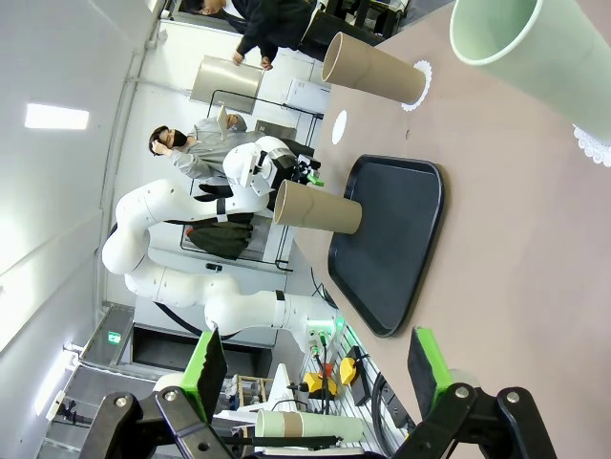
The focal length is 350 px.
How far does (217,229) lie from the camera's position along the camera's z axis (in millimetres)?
4172

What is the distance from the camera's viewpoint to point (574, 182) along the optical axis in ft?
0.783

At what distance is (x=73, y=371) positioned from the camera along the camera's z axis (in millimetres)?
2957

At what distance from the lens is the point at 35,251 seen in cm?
229.7

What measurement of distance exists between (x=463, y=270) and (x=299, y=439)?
538mm

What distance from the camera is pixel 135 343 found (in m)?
5.012

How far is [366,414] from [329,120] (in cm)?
82.3

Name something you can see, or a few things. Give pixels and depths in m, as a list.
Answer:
- mint cup (535, 53): 0.136 m

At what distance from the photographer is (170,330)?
429.5 centimetres

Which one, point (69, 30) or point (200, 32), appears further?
point (200, 32)

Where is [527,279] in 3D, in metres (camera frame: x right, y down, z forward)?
(0.205, 0.038, 0.279)

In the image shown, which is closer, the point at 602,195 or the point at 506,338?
the point at 602,195

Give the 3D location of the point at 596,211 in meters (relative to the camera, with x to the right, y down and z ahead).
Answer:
(0.236, -0.022, 0.213)

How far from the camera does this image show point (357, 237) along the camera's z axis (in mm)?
669

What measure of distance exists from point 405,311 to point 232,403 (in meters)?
3.522

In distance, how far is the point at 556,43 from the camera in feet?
0.418

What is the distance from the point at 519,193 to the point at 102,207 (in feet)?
13.865

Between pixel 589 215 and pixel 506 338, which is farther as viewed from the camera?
pixel 506 338
